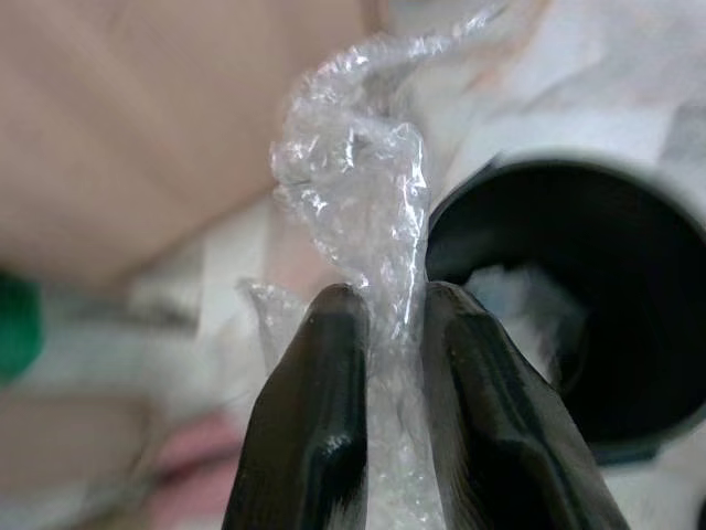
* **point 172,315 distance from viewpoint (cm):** 85.4
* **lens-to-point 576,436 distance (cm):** 5.9
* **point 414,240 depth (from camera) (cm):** 10.0
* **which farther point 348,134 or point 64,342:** point 64,342
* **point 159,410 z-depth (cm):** 79.4
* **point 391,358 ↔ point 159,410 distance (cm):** 82.2
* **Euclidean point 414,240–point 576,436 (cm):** 5.2
